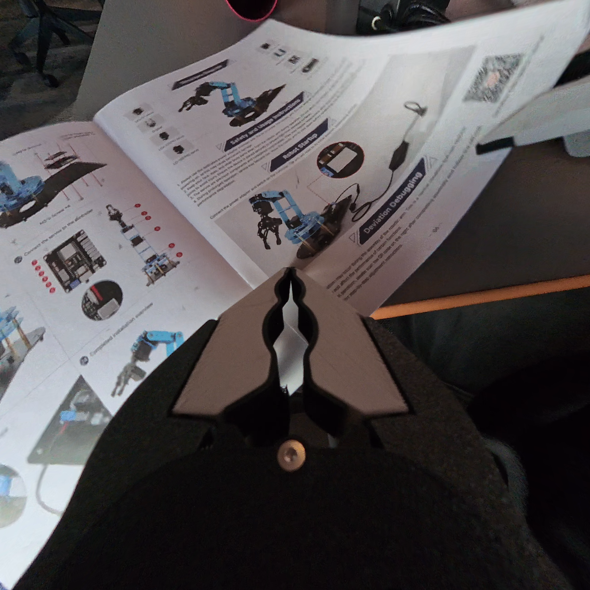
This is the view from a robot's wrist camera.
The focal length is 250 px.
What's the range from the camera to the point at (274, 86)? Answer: 22.2 cm
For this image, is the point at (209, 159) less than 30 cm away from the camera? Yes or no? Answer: Yes
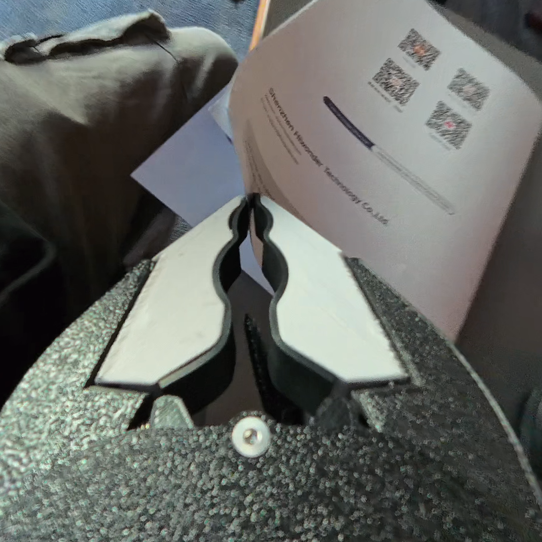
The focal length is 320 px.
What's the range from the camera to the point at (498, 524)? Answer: 4.9 cm
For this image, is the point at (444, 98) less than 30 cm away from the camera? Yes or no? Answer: Yes
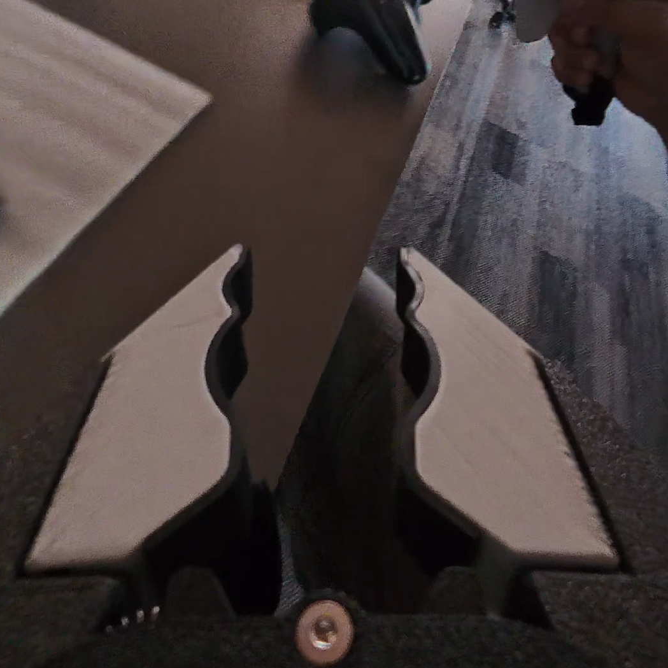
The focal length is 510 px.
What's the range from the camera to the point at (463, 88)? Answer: 177.8 cm
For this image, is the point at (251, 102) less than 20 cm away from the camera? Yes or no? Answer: No
